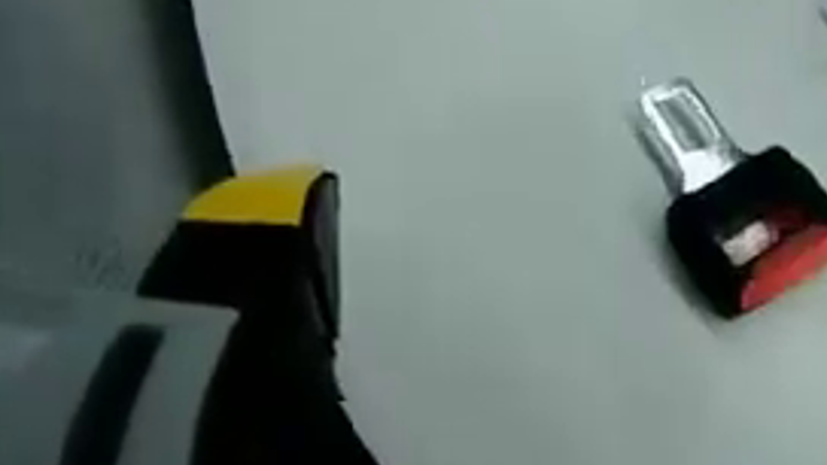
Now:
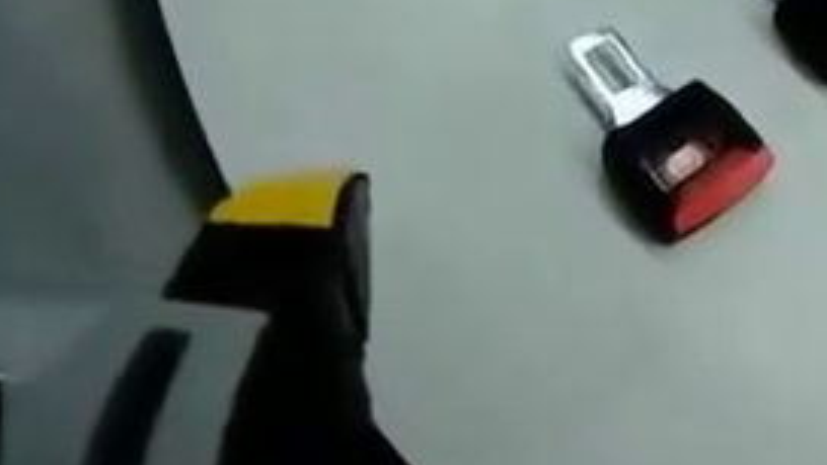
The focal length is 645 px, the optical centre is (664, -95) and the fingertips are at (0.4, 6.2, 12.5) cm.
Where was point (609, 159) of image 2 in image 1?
[675, 225]
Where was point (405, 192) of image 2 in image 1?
[444, 239]
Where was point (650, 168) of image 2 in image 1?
[721, 240]
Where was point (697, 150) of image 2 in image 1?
[774, 224]
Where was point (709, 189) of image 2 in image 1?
[782, 264]
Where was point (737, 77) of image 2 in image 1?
[817, 144]
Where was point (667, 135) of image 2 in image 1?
[742, 205]
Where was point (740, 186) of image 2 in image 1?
[814, 262]
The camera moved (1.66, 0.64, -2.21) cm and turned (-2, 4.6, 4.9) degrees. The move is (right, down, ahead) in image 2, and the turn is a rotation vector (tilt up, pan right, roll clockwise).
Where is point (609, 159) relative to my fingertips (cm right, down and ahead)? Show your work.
Match in image 1: (675, 225)
Lens distortion: too large to triangulate
Depth ≈ 21.3 cm
Right of the camera ≈ -1.9 cm
Down from the camera ≈ 8.9 cm
Offset = (right, down, depth) − fingertips = (-1.9, 8.9, 21.3) − (0.4, 6.2, 12.5) = (-2.3, 2.7, 8.8) cm
Is that point where the fingertips would close? no
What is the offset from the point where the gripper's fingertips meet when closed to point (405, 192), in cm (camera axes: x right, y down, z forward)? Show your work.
Match in image 1: (444, 239)
Lens distortion: too large to triangulate
Depth ≈ 20.3 cm
Right of the camera ≈ -9.4 cm
Down from the camera ≈ 10.4 cm
Offset = (right, down, depth) − fingertips = (-9.4, 10.4, 20.3) − (0.4, 6.2, 12.5) = (-9.8, 4.2, 7.8) cm
Is that point where the fingertips would close? no
